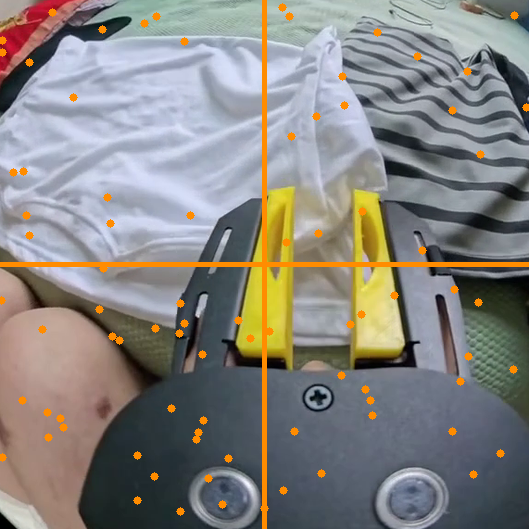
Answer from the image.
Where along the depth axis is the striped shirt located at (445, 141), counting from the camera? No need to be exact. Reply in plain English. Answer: Roughly 16 centimetres.
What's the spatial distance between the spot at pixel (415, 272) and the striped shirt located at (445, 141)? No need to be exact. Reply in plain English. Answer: Around 17 centimetres.
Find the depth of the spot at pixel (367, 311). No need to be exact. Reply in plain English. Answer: That's 7 centimetres.
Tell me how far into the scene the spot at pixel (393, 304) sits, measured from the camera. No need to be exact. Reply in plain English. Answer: The camera is 7 centimetres from the spot at pixel (393, 304).
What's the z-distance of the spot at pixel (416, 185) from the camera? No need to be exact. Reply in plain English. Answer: Approximately 16 centimetres.
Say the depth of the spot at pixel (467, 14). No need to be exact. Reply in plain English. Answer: Looks like 39 centimetres.
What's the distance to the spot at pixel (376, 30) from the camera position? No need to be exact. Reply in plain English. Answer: Estimated at 22 centimetres.
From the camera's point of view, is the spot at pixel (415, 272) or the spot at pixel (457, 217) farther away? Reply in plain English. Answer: It would be the spot at pixel (457, 217).
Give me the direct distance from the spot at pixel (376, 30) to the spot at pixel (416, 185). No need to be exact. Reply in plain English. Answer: Around 26 centimetres, point to point.
